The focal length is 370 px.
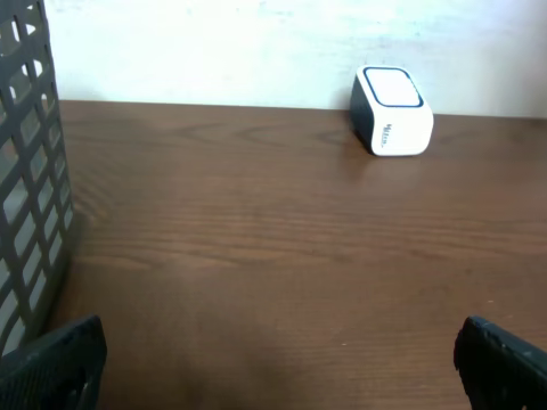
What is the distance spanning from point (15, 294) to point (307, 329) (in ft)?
0.609

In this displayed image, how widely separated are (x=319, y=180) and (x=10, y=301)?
0.322 m

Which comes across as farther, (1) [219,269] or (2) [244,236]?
(2) [244,236]

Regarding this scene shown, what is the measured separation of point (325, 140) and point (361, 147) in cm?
5.2

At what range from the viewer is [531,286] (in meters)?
0.334

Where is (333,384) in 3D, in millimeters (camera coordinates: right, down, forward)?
(40, 119, 243)

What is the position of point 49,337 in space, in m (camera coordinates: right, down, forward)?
(-0.049, 0.029, 0.081)

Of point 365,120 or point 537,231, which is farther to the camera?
point 365,120

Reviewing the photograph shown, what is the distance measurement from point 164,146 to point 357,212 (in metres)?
0.250

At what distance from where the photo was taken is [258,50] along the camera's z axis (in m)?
0.539

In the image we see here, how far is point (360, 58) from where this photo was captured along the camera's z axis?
0.563m

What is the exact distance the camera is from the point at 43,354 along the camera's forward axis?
0.250 feet

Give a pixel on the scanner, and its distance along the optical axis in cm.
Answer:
[392, 109], 45.7 cm

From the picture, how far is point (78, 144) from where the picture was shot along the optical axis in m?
0.449

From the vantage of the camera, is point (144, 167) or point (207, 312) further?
point (144, 167)

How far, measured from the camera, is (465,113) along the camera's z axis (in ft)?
2.117

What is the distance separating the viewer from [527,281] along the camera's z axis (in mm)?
337

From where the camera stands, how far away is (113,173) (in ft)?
1.334
